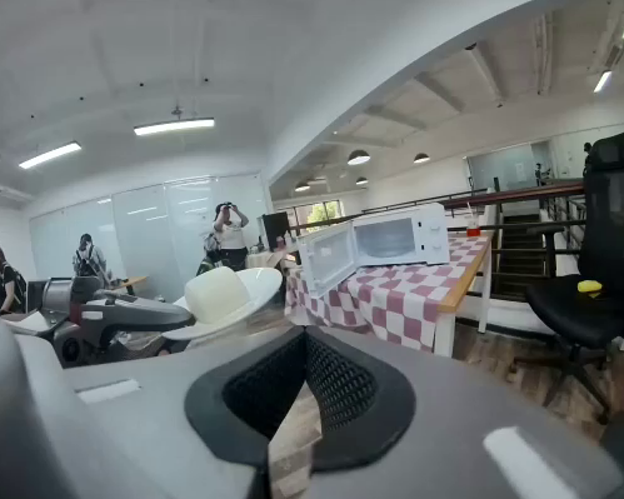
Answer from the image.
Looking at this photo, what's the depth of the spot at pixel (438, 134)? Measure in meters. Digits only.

4.38

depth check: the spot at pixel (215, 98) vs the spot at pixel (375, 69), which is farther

spot at pixel (215, 98)

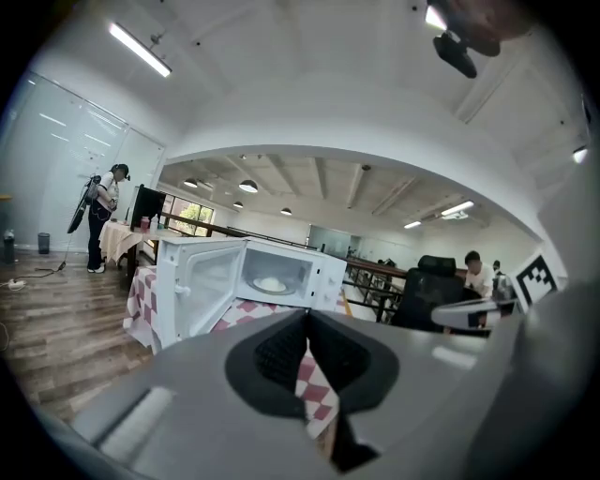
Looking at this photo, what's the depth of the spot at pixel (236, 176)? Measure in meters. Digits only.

4.64

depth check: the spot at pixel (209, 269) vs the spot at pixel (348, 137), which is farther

spot at pixel (348, 137)

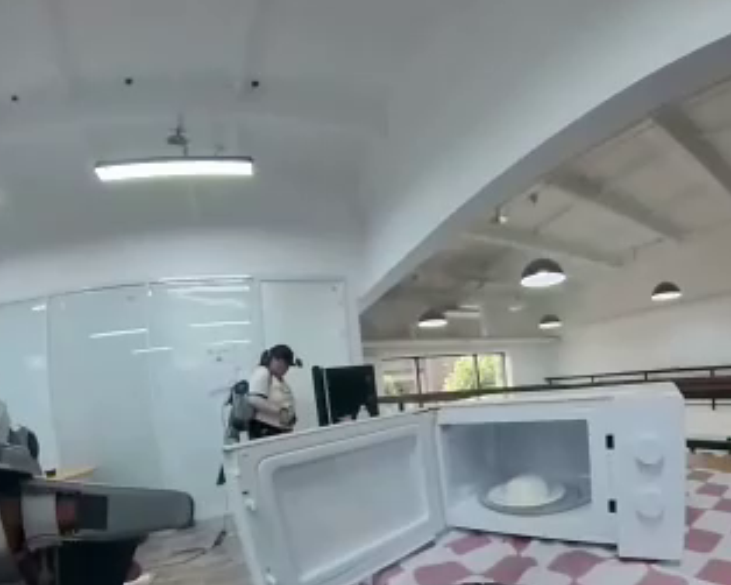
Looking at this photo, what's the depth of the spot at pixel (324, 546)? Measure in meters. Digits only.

0.44

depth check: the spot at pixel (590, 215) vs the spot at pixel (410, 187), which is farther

spot at pixel (590, 215)

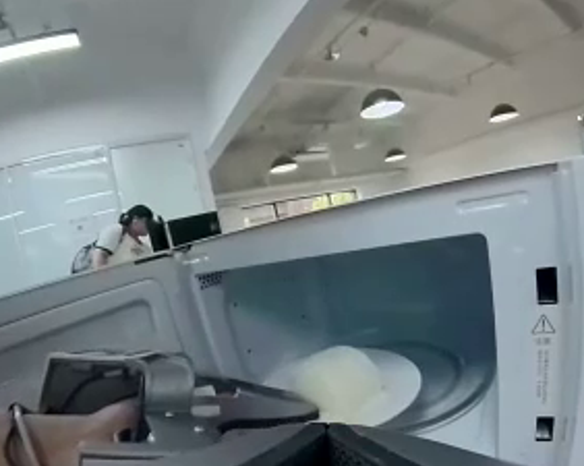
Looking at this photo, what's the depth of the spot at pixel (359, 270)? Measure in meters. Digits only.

0.49

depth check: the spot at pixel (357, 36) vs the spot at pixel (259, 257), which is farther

spot at pixel (357, 36)

